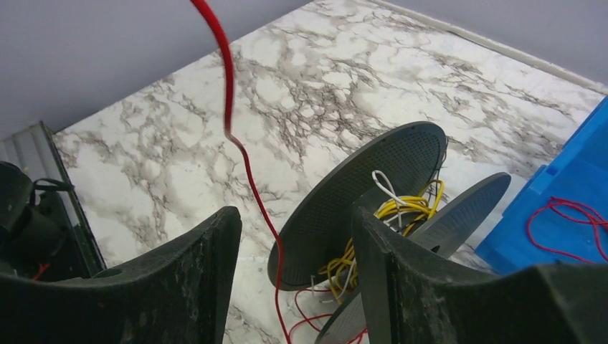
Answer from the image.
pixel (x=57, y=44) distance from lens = 52 cm.
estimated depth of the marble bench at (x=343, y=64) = 58 cm.
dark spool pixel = (x=337, y=208)
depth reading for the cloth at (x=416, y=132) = Not in this picture.
